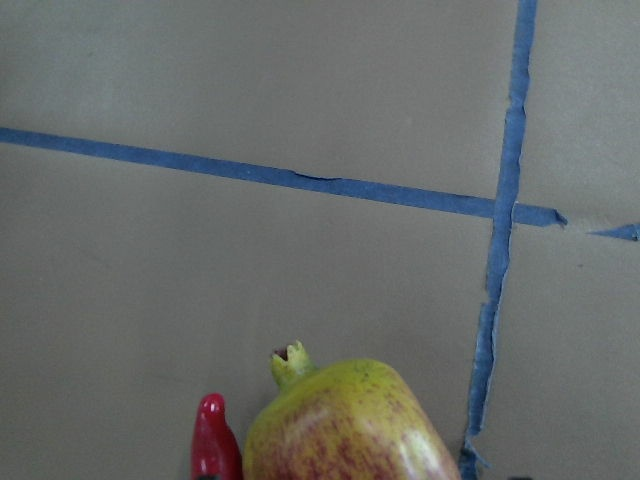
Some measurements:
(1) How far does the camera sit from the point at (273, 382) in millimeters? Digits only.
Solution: 220
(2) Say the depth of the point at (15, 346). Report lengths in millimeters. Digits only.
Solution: 248
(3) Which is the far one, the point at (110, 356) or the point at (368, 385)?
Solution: point at (110, 356)
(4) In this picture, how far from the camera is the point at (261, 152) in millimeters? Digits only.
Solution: 260
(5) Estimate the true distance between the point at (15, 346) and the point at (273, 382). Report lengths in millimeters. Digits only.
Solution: 145
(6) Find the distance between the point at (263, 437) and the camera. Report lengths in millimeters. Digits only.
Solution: 155
